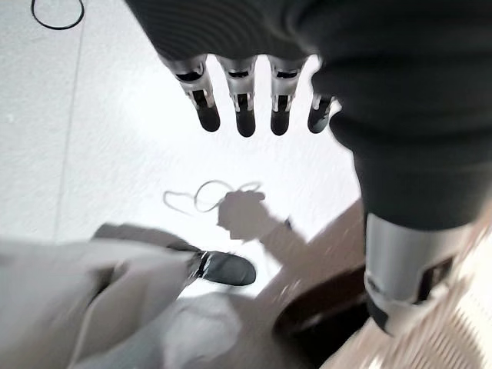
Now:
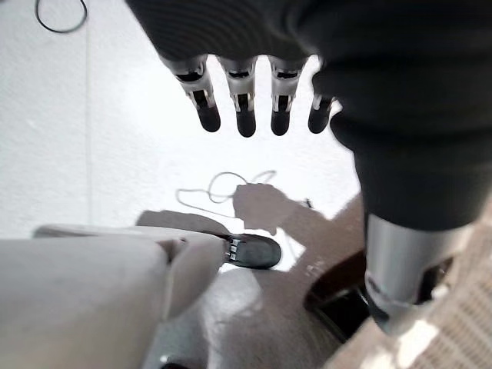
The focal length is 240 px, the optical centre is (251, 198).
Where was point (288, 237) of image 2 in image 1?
[266, 256]
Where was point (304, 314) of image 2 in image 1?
[274, 339]
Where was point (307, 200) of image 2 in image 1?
[289, 216]
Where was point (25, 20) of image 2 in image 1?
[20, 14]
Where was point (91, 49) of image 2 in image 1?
[83, 49]
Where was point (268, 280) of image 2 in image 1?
[242, 299]
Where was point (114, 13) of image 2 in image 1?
[111, 17]
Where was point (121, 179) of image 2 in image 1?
[98, 181]
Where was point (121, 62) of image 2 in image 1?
[112, 65]
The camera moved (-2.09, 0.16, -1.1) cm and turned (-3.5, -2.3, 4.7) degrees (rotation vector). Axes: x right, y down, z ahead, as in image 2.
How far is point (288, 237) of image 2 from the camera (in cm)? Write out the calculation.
Match in image 1: (266, 256)
Lens distortion: small
With the camera's turn undone = (266, 256) rotated by (3.5, 2.3, -4.7) degrees = (280, 239)
Disparity in x = 280 - 288 = -8 px, too small to triangulate
Depth by eye ≈ 55.5 cm
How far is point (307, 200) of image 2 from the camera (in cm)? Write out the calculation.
Match in image 1: (289, 216)
Lens distortion: small
With the camera's turn undone = (289, 216) rotated by (3.5, 2.3, -4.7) degrees = (300, 198)
Disparity in x = 300 - 307 = -7 px, too small to triangulate
Depth by eye ≈ 56.3 cm
